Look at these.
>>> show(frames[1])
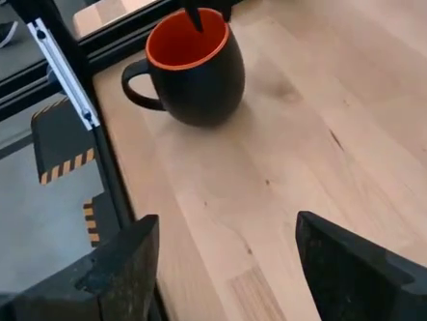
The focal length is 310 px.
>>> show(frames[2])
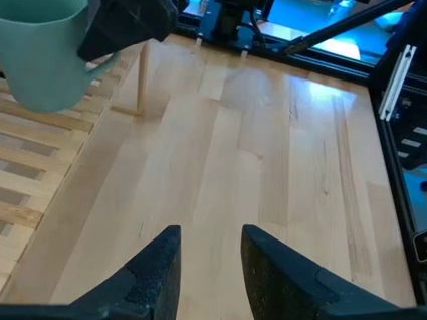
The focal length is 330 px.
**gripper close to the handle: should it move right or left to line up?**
Left.

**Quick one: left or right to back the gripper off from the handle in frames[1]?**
Right.

